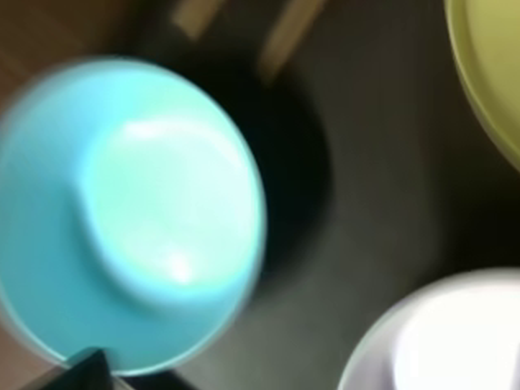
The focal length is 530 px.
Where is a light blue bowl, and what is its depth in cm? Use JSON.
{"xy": [118, 207], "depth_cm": 25.0}
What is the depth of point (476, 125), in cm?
22.7
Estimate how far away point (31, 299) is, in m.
0.218
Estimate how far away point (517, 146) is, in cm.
21.4
